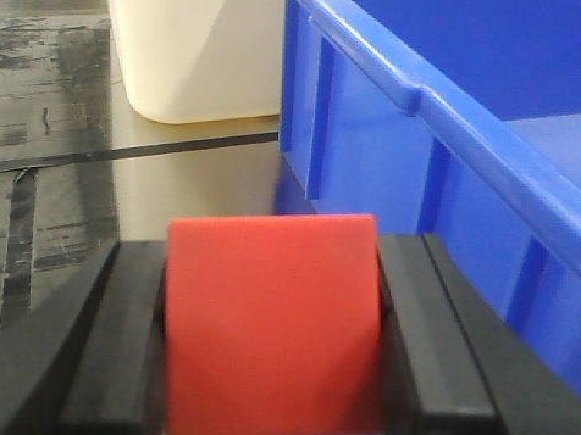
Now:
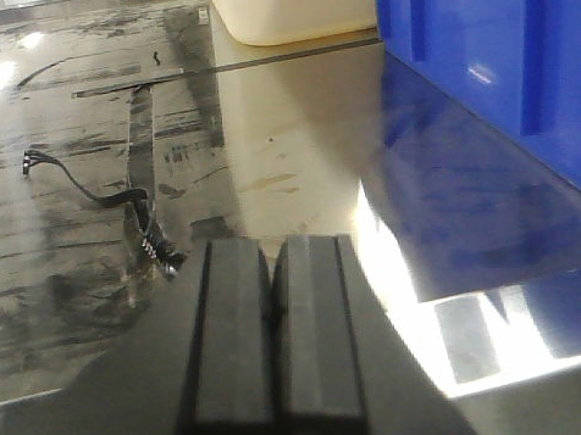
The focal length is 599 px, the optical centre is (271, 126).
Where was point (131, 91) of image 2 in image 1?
[13, 179]
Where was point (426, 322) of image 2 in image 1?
out of view
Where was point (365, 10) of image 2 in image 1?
[271, 101]
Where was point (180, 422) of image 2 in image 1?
on the gripper
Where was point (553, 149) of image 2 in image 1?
hidden
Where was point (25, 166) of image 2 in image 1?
out of view
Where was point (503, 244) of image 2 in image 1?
out of view
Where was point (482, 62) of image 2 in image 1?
hidden
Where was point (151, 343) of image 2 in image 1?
on the gripper
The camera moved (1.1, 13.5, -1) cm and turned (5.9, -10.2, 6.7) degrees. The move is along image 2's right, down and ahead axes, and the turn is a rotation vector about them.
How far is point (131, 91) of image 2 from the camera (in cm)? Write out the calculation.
Match in image 1: (13, 179)
Lens distortion: small
Corrected for the turn = (13, 179) rotated by (-5.9, 10.2, -6.7) degrees = (139, 260)
Disparity in y = 260 - 91 = 169 px
Pixels from centre = 260 - 126 = 134 px
Depth = (focal length · move down - pixels from centre · move ahead) / disparity = (599 · 13.5 - 134 · (-1)) / 169 = (8086.5 - (-134)) / 169 = 8220.5 / 169 = 48.6 cm
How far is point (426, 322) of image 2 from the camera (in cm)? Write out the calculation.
Match in image 1: out of view, so can't triangulate
Depth by eye ≈ 21.4 cm
